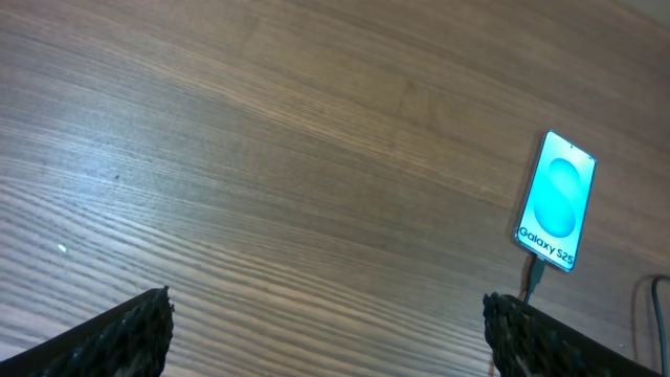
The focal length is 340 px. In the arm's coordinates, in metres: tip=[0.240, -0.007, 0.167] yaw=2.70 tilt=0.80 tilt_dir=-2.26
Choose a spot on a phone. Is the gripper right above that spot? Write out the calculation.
Phone: at (548, 231)
Where the gripper would land: (276, 304)
Gap right in the picture ≈ 0.265 m
Gap up in the picture ≈ 0.069 m
Picture right, in the arm's axes = (cos(yaw), sin(yaw)) = (cos(2.70), sin(2.70)) = (-0.904, 0.427)
Picture up, in the arm's axes = (-sin(yaw), cos(yaw)) = (-0.427, -0.904)
Move = gap right · picture right + gap up · picture up = 0.265 · (-0.904, 0.427) + 0.069 · (-0.427, -0.904) = (-0.269, 0.051) m
Goal = tip + move = (0.240, -0.007) + (-0.269, 0.051) = (-0.029, 0.044) m
Length of the move = √((-0.269)² + 0.051²) = 0.274 m
Lined up (within 0.02 m)? 0.274 ≥ 0.02, so no
